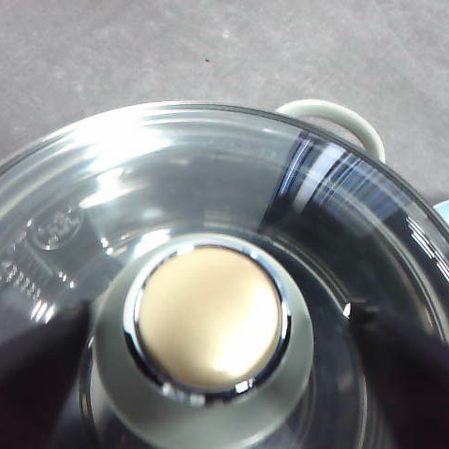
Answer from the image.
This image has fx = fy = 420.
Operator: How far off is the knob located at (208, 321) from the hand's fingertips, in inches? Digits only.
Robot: 0.6
